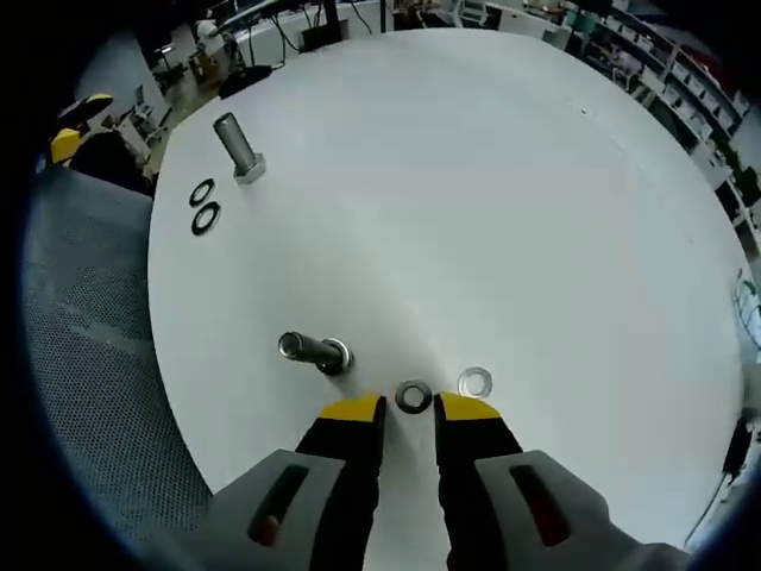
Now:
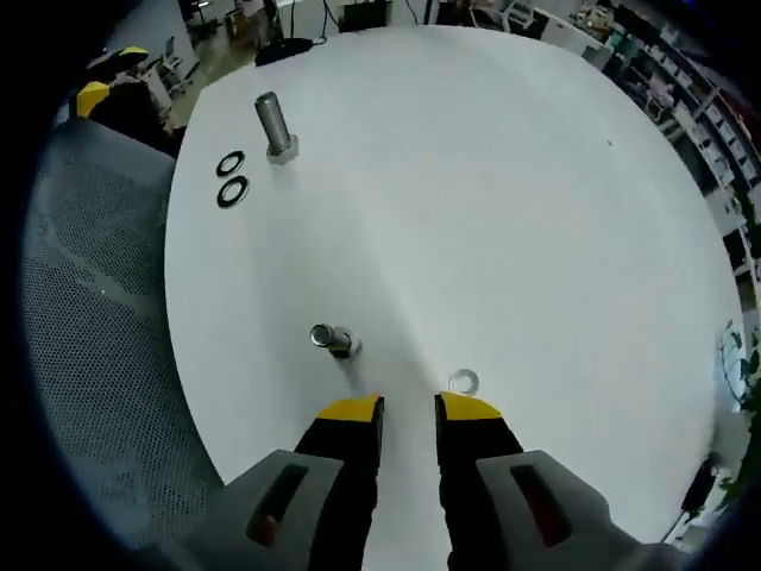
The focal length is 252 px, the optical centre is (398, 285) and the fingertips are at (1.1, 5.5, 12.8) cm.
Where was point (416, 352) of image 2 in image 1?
[422, 354]
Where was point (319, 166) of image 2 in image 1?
[291, 182]
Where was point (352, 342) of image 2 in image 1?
[343, 354]
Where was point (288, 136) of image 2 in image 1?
[252, 154]
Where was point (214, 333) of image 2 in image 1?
[201, 361]
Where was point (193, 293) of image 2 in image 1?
[177, 323]
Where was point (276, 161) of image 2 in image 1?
[244, 181]
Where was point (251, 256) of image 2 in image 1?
[229, 278]
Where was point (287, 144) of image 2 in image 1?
[252, 162]
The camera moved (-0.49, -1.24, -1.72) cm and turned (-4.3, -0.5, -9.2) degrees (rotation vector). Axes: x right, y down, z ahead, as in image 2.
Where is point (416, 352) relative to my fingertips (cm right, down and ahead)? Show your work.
Match in image 1: (422, 354)
Lens distortion: small
With the camera's turn undone = (422, 354) rotated by (4.3, 0.5, 9.2) degrees = (414, 337)
Disparity in y = 337 - 352 = -15 px
Pixels from centre = 337 - 285 = 52 px
Depth = (focal length * move down - pixels from centre * move ahead) / disparity = (252 * (-1.24) - 52 * (-1.72)) / (-15) = (-312.48 - (-89.44)) / (-15) = -223.04 / (-15) = 14.9 cm
Right of the camera = (x - centre x) * depth / focal length = (416 - 398) * 14.9 / 252 = 1.1 cm
Down from the camera = (y - centre y) * depth / focal length = (352 - 285) * 14.9 / 252 = 4.0 cm
From the fingertips = (right, down, depth) - fingertips = (1.1, 4.0, 14.9) - (1.1, 5.5, 12.8) = (0.0, -1.5, 2.1) cm
Between the fingers? no
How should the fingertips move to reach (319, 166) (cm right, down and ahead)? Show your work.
Match in image 1: (291, 182)
Lens distortion: too large to triangulate
Estimated depth ≈ 19.7 cm
Right of the camera ≈ -7.0 cm
Down from the camera ≈ -10.5 cm
From the fingertips = (right, down, depth) - fingertips = (-7.0, -10.5, 19.7) - (1.1, 5.5, 12.8) = (-8.1, -16.0, 6.9) cm
Between the fingers? no
